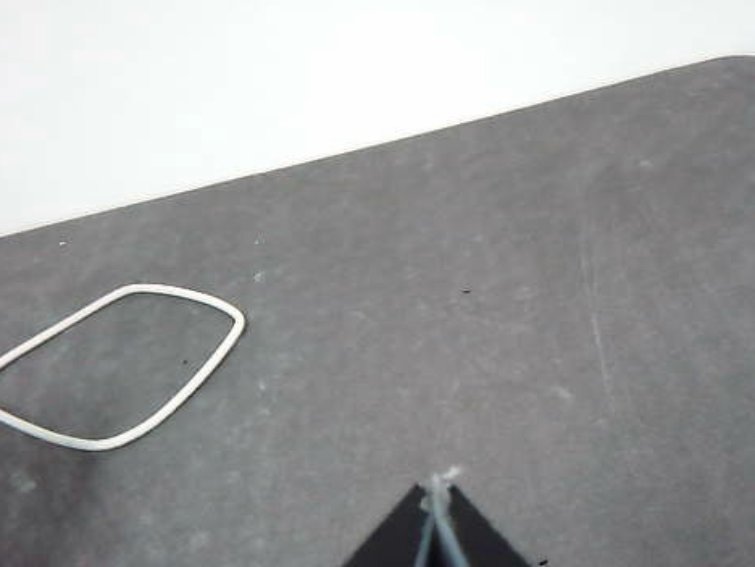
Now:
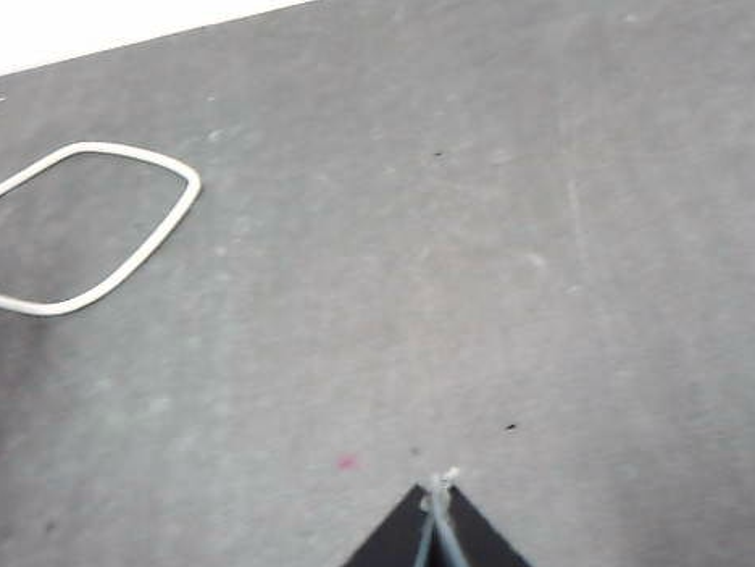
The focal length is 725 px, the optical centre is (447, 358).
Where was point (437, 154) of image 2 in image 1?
[466, 291]
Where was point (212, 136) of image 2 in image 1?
[256, 277]
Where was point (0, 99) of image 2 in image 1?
[62, 243]
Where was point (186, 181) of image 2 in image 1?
[232, 320]
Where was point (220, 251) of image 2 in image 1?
[261, 386]
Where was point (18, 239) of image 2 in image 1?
[73, 376]
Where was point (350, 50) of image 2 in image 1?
[385, 196]
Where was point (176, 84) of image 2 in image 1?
[224, 229]
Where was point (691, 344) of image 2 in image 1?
[718, 479]
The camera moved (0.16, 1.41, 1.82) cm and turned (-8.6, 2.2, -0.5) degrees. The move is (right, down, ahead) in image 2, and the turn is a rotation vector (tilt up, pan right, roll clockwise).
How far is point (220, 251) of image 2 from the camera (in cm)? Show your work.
Match in image 1: (261, 386)
Lens distortion: small
Without the rotation = (261, 386) rotated by (8.6, -2.2, 0.5) degrees = (230, 275)
Shift in y = 275 - 251 = 24 px
Pixels from centre = 275 - 358 = -83 px
Depth = (focal length * move down - pixels from centre * move ahead) / shift = (725 * 1.41 - (-83) * 1.82) / 24 = (1022.25 - (-151.06)) / 24 = 1173.31 / 24 = 48.9 cm
